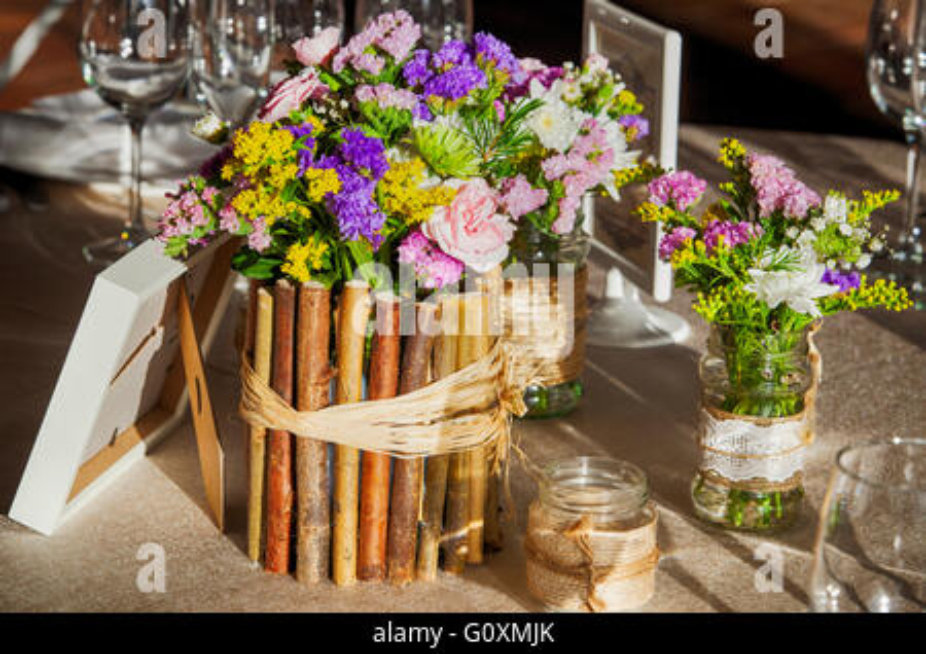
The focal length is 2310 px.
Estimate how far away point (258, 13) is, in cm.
185.3
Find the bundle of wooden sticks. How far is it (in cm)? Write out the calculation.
Pixel: (350, 482)
Endpoints: (344, 286), (381, 580)
Size in the image = sqrt((381 - 344)^2 + (580 - 286)^2) = 296 px
Physical size: about 17.3 cm
Depth = focal length * physical size / size in the image = 2310 * 17.3 / 296 = 135.0 cm
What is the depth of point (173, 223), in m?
1.372
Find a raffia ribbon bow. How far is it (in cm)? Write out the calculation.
Pixel: (406, 414)
Endpoints: (245, 420), (525, 406)
Size in the image = sqrt((525 - 245)^2 + (420 - 406)^2) = 280 px
Physical size: about 16.1 cm
Depth = focal length * physical size / size in the image = 2310 * 16.1 / 280 = 132.8 cm
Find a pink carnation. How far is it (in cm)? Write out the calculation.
Pixel: (472, 227)
Endpoints: (459, 186), (490, 268)
Size in the image = sqrt((490 - 459)^2 + (268 - 186)^2) = 88 px
Physical size: about 5.0 cm
Depth = focal length * physical size / size in the image = 2310 * 5.0 / 88 = 131.2 cm
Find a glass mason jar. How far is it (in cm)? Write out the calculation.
Pixel: (754, 428)
Endpoints: (745, 529), (762, 334)
Size in the image = sqrt((762 - 745)^2 + (529 - 334)^2) = 196 px
Physical size: about 11.9 cm
Depth = focal length * physical size / size in the image = 2310 * 11.9 / 196 = 140.2 cm
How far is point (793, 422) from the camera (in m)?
1.397
